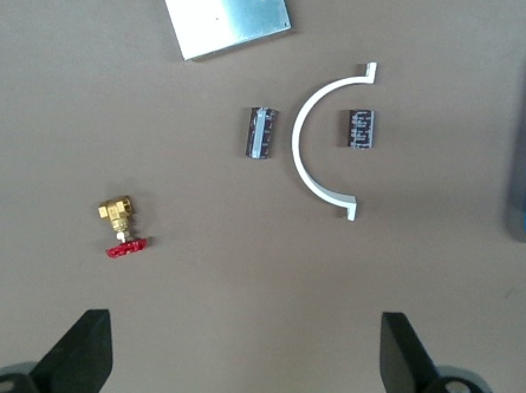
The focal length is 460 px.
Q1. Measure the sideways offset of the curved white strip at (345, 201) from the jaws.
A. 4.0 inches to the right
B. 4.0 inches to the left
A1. A. 4.0 inches to the right

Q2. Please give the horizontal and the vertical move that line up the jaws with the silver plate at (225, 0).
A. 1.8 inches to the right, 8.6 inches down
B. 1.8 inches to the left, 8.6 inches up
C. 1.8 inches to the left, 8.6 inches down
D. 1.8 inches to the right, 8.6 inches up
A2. B. 1.8 inches to the left, 8.6 inches up

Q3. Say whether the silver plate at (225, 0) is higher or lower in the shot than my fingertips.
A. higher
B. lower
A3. A. higher

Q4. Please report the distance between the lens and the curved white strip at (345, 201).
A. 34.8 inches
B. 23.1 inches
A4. B. 23.1 inches

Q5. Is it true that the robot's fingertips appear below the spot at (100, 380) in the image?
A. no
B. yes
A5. A. no

